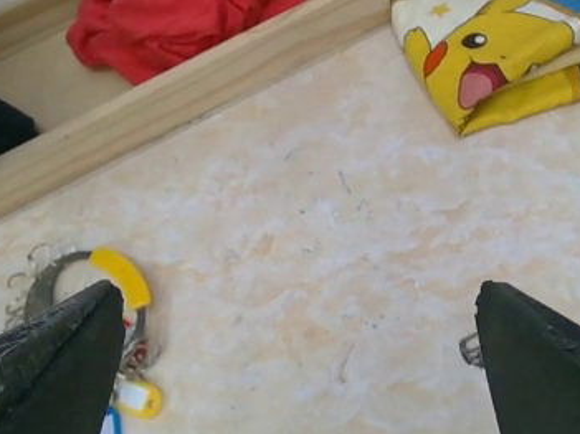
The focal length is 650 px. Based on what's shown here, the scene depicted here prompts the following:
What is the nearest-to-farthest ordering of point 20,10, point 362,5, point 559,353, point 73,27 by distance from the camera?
point 559,353 < point 362,5 < point 73,27 < point 20,10

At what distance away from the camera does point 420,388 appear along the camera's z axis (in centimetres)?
38.9

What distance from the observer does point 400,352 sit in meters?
0.405

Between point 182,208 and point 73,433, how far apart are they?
1.343 feet

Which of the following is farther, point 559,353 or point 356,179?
point 356,179

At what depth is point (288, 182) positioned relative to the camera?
0.503m

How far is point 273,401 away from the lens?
16.24 inches

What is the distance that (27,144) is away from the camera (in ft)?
1.757

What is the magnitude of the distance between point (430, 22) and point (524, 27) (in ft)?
0.248

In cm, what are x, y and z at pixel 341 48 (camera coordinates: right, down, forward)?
(4.5, -14.8, 56.3)

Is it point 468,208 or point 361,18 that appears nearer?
point 468,208

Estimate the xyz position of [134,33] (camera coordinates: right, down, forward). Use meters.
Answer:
(-0.132, -0.157, 0.555)

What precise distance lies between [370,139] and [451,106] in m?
0.068

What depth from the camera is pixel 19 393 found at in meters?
0.096

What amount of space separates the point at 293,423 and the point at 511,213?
0.199 metres

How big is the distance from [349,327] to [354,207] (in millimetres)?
94

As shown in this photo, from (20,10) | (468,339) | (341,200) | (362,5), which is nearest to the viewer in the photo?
(468,339)

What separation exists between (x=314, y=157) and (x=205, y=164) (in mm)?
94

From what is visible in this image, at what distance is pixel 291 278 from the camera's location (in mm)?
457

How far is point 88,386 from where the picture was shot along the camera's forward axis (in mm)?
126

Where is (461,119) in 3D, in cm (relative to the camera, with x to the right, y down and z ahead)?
(12.6, -7.1, 46.6)

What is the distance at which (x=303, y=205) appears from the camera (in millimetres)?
487

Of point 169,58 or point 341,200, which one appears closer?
point 341,200
